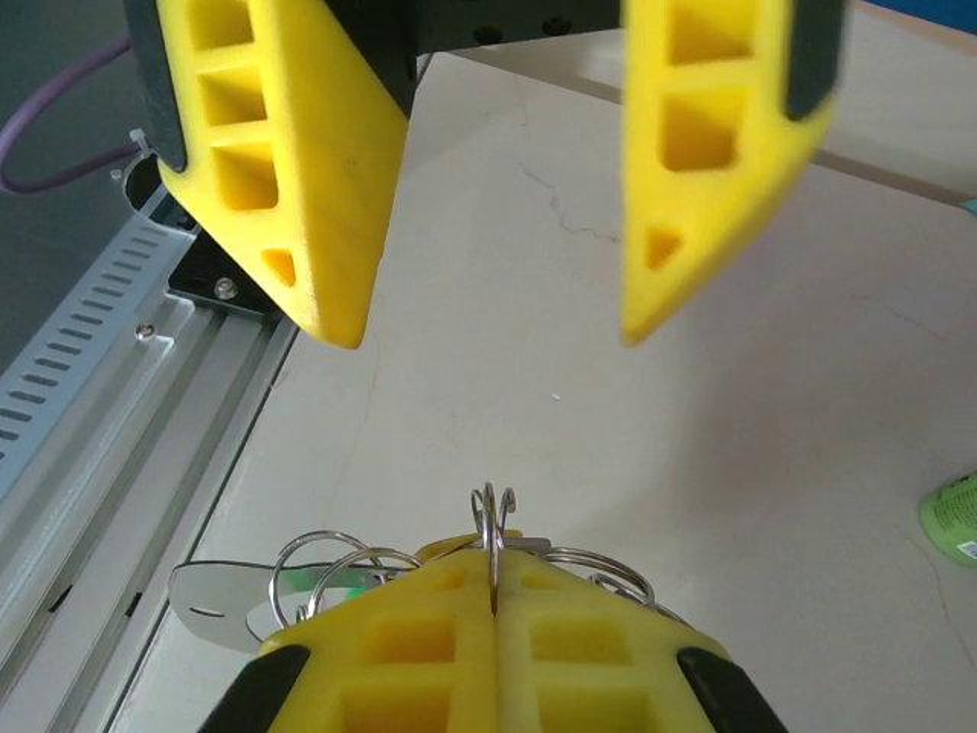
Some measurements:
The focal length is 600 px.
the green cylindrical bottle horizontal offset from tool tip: right 276 mm
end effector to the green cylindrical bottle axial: 215 mm
